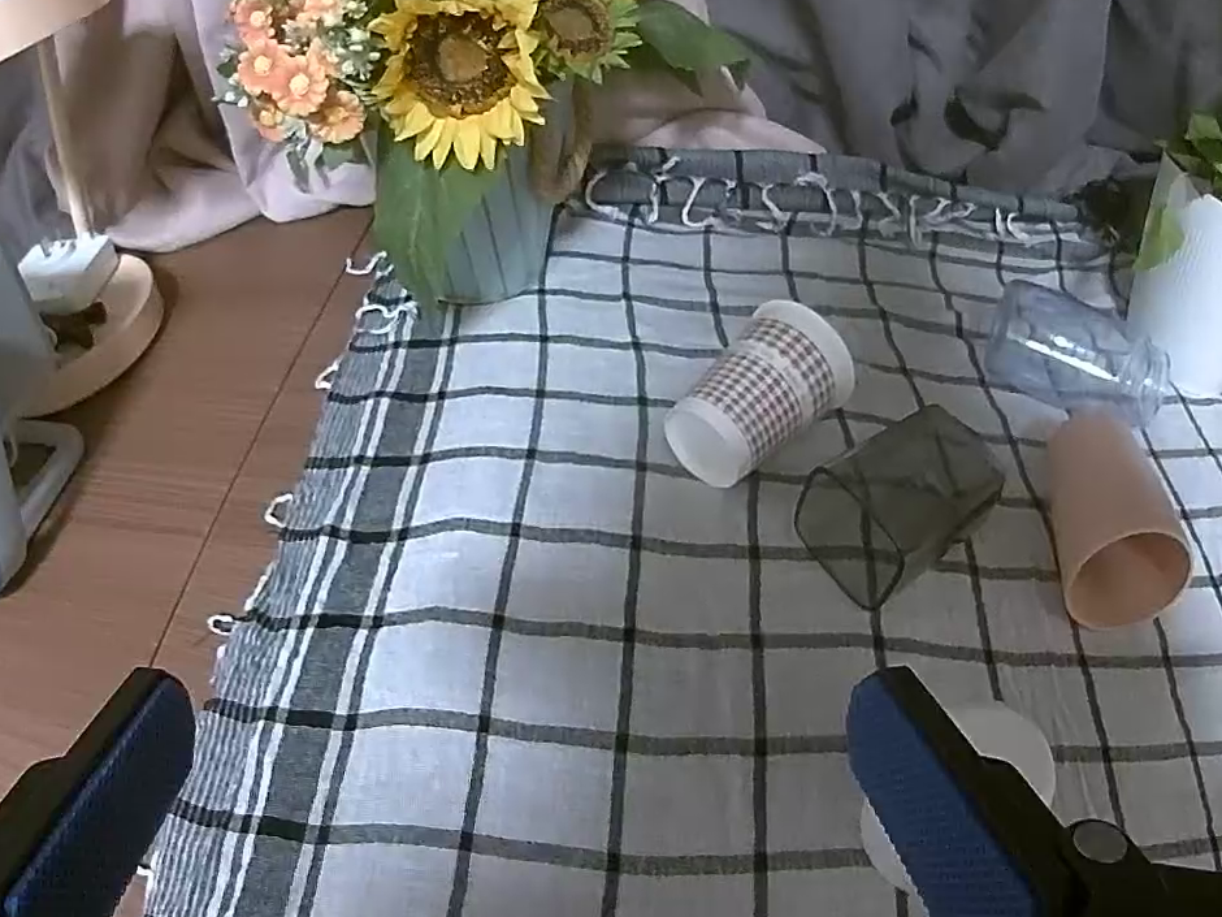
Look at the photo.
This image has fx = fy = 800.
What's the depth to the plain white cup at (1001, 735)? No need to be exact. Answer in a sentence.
The camera is 243 millimetres from the plain white cup at (1001, 735).

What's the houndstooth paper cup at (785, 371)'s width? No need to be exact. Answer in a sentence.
It's about 56 millimetres across.

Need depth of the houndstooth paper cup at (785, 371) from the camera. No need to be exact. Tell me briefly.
Approximately 401 millimetres.

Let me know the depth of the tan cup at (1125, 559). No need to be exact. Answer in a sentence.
It's roughly 340 millimetres from the lens.

